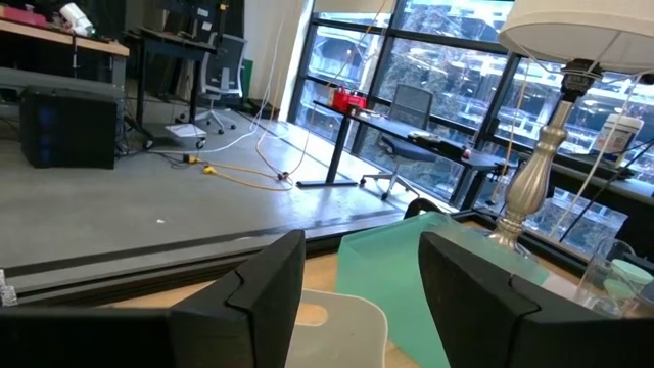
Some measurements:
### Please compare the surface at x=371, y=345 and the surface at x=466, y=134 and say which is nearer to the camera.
surface at x=371, y=345

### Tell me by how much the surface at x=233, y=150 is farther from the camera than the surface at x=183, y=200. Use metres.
1.11

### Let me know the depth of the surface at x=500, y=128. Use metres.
3.13

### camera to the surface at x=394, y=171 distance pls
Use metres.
3.42

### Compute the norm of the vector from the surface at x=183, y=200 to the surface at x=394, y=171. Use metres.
2.08

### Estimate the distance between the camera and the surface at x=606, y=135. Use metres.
1.18

